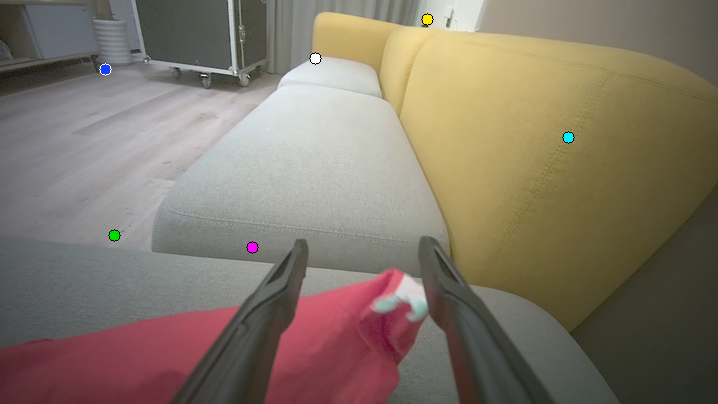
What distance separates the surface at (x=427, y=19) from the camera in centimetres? Roughly 227.3 centimetres from the viewpoint.
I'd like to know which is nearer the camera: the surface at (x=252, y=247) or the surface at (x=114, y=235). Closer: the surface at (x=252, y=247)
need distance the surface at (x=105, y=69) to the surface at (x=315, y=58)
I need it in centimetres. About 179.9 centimetres.
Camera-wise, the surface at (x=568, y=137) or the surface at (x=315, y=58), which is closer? The surface at (x=568, y=137) is closer to the camera.
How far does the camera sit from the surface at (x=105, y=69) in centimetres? Depth: 221.5 centimetres.
